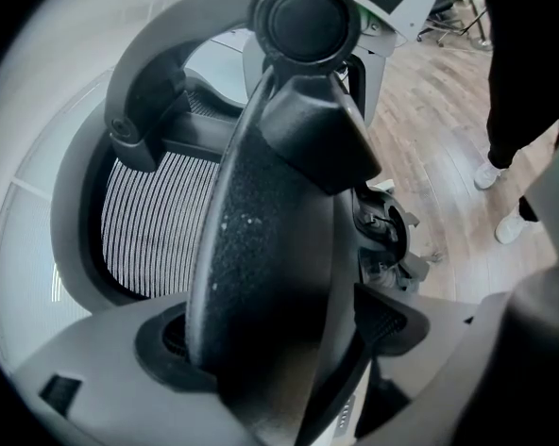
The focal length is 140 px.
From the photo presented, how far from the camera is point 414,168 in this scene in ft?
2.23

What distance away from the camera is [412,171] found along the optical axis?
27.20 inches

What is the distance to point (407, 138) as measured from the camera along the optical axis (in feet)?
2.36

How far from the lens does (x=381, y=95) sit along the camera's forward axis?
0.92 m

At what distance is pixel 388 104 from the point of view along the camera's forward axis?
85.1 centimetres

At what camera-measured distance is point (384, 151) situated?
0.88 metres

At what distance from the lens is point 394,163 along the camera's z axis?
80.5 centimetres

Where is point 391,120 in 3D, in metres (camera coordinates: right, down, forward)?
(0.945, -0.876, 0.833)

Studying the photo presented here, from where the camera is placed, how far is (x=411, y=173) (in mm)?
696

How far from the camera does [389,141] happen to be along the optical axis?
84.6cm

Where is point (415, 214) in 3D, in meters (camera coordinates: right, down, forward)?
(0.822, -0.042, 0.649)
